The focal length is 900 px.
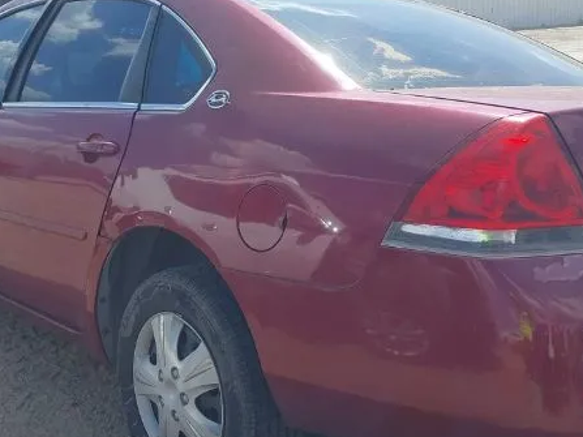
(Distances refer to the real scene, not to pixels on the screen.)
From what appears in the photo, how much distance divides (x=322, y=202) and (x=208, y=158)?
19.0 inches

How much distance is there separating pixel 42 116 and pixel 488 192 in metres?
1.94

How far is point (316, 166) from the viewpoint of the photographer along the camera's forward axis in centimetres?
234

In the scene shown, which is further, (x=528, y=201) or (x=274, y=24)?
(x=274, y=24)

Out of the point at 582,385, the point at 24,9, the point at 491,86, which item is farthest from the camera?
the point at 24,9

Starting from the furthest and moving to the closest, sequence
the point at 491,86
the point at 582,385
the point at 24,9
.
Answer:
1. the point at 24,9
2. the point at 491,86
3. the point at 582,385

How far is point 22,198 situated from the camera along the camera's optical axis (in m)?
3.40

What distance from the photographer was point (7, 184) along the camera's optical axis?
3500mm

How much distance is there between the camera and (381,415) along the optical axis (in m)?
2.27

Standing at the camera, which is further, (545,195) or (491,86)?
(491,86)

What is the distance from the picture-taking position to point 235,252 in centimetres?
249

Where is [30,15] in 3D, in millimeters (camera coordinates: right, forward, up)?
(-1115, 3851, 870)

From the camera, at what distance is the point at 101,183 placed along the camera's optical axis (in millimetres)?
3010

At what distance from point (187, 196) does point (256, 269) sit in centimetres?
37

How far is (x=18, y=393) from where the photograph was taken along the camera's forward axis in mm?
3601

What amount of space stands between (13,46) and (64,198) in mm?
1043

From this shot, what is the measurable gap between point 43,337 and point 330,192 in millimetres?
2326

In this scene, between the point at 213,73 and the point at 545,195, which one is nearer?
the point at 545,195

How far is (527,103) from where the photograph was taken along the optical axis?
7.53 feet

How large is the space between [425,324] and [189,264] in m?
0.96

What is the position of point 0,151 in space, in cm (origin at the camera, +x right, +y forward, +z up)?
(-114, 356, 26)

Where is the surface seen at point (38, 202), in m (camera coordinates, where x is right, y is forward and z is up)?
(-0.92, 3.31, 0.06)

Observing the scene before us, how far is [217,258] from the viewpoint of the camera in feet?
8.34
